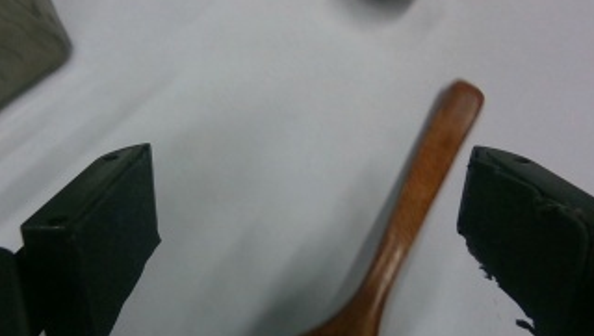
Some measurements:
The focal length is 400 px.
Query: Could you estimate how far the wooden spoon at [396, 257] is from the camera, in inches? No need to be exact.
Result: about 5 in
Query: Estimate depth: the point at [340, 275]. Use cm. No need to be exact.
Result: about 14 cm
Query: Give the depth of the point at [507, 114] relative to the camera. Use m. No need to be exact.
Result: about 0.18 m
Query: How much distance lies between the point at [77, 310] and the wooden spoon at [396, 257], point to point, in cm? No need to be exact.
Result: about 10 cm
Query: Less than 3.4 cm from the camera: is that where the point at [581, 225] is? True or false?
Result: false
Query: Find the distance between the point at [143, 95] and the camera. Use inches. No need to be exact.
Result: about 6 in
